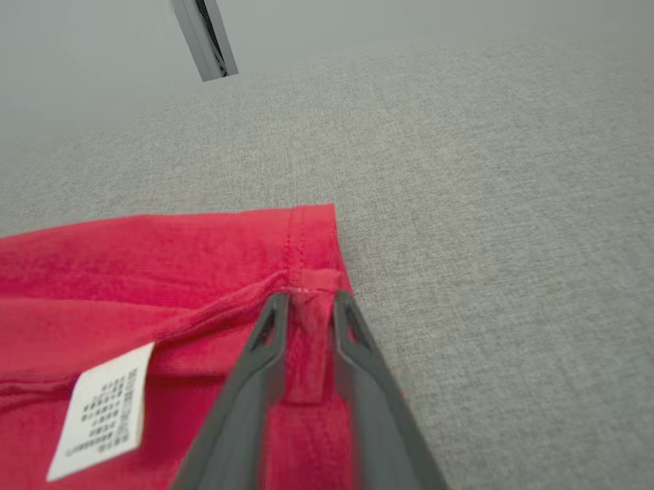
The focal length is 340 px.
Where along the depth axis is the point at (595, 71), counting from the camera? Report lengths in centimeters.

23.3 cm

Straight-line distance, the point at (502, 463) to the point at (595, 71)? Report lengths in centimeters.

25.8 cm

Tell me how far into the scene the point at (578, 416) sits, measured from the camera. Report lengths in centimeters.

9.9 cm

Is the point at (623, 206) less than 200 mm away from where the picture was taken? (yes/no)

yes

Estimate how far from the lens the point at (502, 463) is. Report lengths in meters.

0.092 m

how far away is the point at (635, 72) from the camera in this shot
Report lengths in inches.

9.0 in

